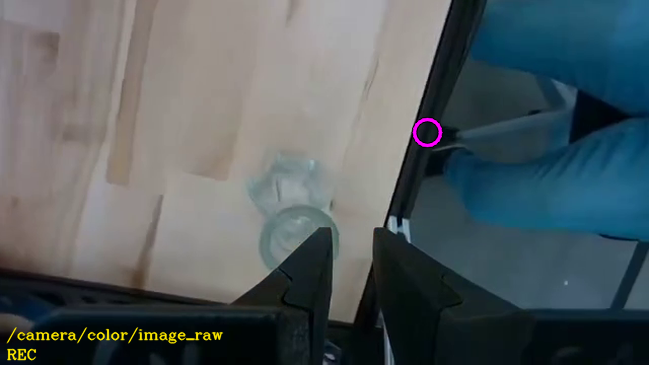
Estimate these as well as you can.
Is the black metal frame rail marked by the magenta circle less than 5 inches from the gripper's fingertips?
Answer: No
